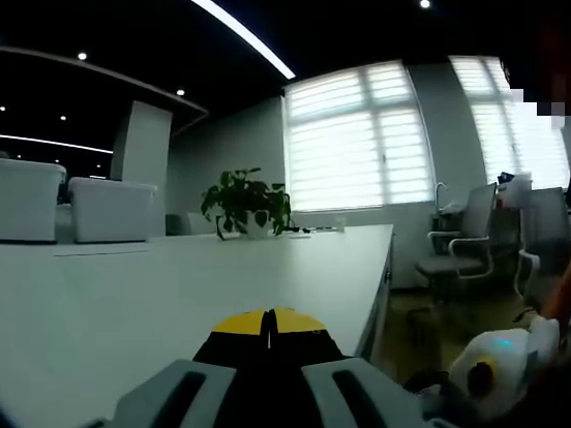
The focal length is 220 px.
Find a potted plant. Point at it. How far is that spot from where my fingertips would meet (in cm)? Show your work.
Where the fingertips would meet: at (264, 287), depth ≈ 12.4 cm
Potted plant: at (248, 205), depth ≈ 96.8 cm
Forward = object depth − fingertip depth = 96.8 − 12.4 = 84.4 cm
Right of the fingertips ≈ -8.9 cm
Down from the fingertips ≈ -4.6 cm
Total distance = √(forward² + right² + down²) = √(84.4² + (-8.9)² + (-4.6)²) = 85.0 cm
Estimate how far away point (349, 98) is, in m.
2.50
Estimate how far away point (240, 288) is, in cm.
24.7
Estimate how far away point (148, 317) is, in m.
0.15
